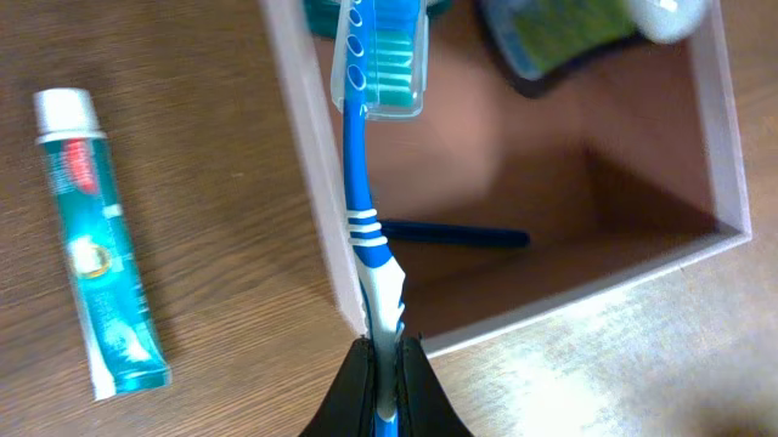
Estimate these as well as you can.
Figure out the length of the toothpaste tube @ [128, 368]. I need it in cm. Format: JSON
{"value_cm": 14.4}
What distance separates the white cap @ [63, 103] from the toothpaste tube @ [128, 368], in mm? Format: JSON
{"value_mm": 126}
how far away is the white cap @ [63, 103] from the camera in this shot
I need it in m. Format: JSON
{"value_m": 0.172}
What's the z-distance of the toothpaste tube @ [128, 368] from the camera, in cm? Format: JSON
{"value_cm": 18.9}
